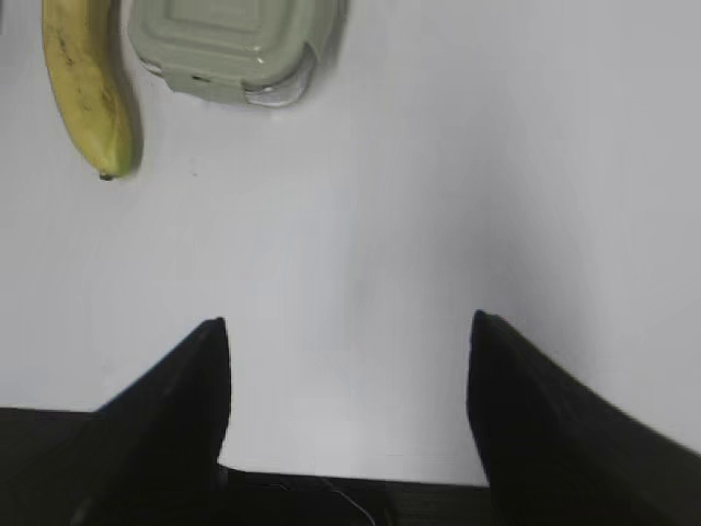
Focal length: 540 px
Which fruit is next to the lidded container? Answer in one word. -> Banana
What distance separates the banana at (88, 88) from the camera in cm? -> 32
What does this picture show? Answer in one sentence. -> A banana and a grey-green lidded container sit near the far edge of the view on a mostly empty white table, with two dark gripper fingers at the bottom.
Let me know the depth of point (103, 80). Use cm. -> 32
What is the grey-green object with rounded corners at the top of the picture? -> A lidded food container
